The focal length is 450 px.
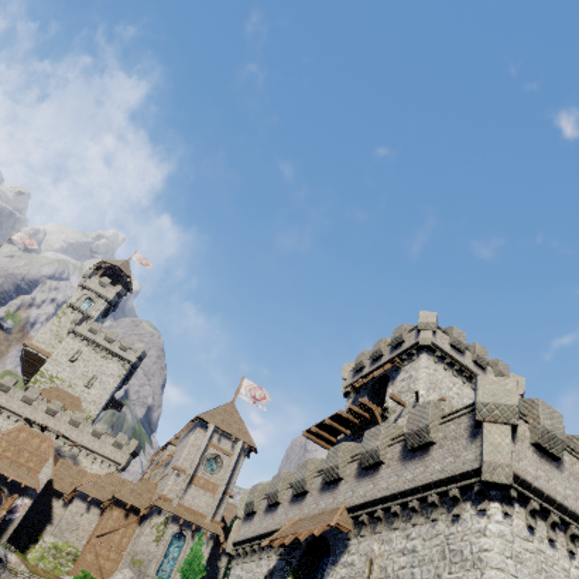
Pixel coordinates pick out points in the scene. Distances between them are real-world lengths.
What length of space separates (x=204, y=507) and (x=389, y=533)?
93.7ft

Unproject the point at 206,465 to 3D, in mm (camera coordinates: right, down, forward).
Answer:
(-7847, 17116, 42614)

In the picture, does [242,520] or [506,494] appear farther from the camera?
[242,520]

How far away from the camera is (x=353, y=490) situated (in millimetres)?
19228

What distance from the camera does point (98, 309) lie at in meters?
76.7

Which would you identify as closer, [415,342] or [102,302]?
[415,342]

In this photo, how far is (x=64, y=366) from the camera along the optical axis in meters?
66.5

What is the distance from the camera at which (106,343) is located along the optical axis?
7102 cm

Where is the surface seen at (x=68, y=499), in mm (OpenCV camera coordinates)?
(-20897, 20148, 42591)

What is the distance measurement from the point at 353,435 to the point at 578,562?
2127 cm

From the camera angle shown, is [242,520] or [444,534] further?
[242,520]

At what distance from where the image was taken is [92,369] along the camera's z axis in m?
68.3

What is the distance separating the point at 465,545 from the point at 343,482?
26.4 ft

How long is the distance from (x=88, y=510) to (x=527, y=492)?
4014cm

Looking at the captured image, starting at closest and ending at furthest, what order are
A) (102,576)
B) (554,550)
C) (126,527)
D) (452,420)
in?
(554,550), (452,420), (102,576), (126,527)

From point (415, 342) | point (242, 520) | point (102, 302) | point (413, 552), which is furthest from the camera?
point (102, 302)

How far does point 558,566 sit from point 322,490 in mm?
11129

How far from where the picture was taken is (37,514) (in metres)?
41.3

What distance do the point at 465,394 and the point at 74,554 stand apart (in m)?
35.5

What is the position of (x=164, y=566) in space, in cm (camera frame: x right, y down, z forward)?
(-1034, 2323, 3618)

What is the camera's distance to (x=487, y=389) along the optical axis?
1527 cm

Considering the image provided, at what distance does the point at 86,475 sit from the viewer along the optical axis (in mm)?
46036

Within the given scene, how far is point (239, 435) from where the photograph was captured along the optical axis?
149 feet
